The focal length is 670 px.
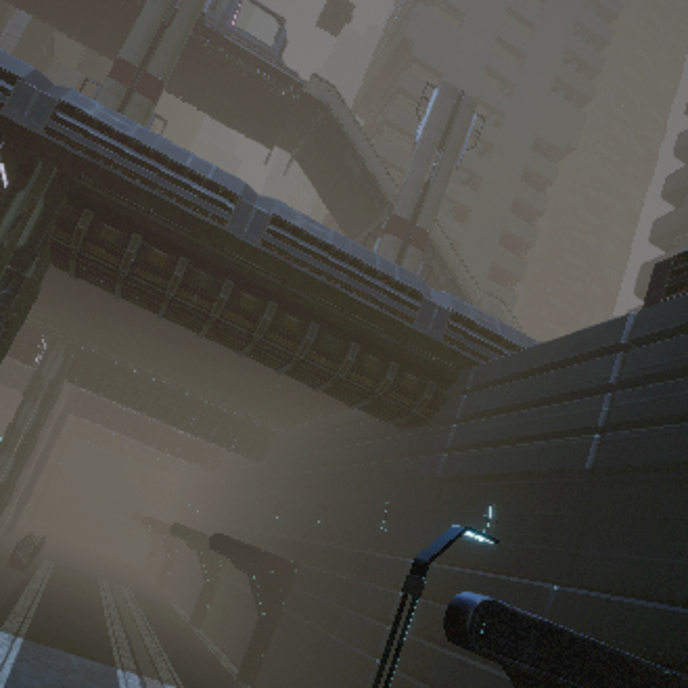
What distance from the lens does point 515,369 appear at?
17.7 meters

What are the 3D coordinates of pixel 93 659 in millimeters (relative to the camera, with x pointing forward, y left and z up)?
(18586, 7526, -9462)

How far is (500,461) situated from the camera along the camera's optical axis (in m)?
16.3

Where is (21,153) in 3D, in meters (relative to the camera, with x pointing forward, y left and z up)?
(17.97, 8.47, 4.87)

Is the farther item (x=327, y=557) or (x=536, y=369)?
(x=327, y=557)

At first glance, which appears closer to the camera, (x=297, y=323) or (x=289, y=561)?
(x=297, y=323)

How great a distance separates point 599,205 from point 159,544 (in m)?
63.6

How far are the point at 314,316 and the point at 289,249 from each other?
6.49 feet

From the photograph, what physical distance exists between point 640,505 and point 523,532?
3135 millimetres

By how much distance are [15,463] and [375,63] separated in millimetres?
48463

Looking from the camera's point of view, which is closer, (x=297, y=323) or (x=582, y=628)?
(x=582, y=628)

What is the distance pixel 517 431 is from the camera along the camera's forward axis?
53.2ft

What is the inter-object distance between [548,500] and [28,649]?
14.2 meters

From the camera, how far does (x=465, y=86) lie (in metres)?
56.3

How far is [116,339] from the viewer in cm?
3253

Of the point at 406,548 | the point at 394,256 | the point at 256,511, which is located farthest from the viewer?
the point at 256,511

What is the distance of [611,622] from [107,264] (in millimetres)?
14678

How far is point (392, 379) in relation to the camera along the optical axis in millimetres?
19800

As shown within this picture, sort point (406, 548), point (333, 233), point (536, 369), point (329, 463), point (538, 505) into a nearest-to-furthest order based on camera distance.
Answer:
point (538, 505) < point (536, 369) < point (406, 548) < point (333, 233) < point (329, 463)

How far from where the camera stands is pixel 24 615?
2108 cm

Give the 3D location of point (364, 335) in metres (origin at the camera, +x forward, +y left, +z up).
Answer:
(19.72, -0.57, 0.13)

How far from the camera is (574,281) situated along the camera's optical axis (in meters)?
80.1

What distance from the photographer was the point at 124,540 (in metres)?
69.7
